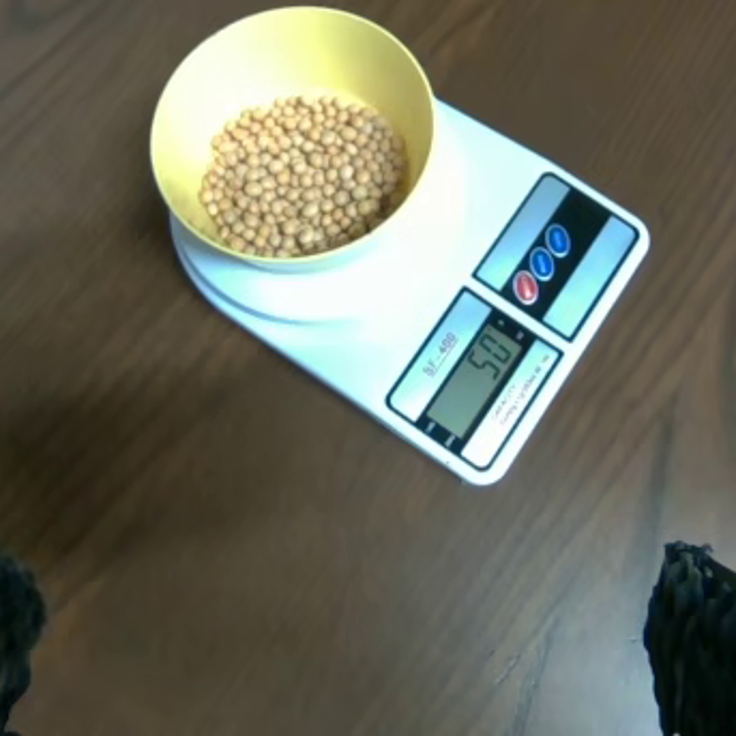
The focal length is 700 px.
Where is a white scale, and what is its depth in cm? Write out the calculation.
Position in the image: (440, 327)
Edge pixels: (317, 377), (486, 128)
Size in the image = sqrt((486 - 317)^2 + (377 - 128)^2) = 301 px
Real size: about 14.9 cm
Depth = focal length * real size / size in the image = 700 * 14.9 / 301 = 34.7 cm
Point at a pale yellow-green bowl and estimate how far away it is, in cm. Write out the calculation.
Position in the image: (303, 50)
Edge pixels: (151, 138), (434, 138)
Size in the image = 434 - 151 = 283 px
Real size: about 11.9 cm
Depth = focal length * real size / size in the image = 700 * 11.9 / 283 = 29.4 cm
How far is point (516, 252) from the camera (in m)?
0.33
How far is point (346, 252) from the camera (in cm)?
27.5
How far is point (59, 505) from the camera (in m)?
0.33
